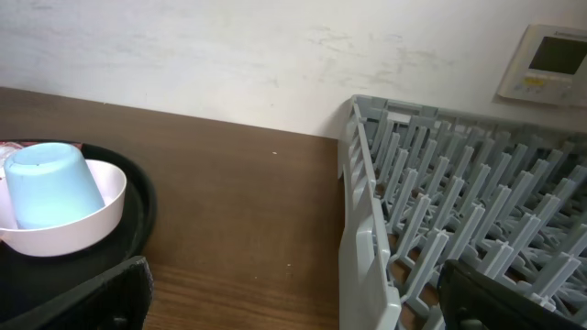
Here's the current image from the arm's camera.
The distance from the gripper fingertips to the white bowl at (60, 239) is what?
10.5in, roughly.

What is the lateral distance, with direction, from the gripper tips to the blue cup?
Probably 8.1in to the left.

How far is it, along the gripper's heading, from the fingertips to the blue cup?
The blue cup: 5.9in.

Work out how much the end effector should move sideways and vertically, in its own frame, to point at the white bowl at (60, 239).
It's 8.1in to the left and 3.9in down.

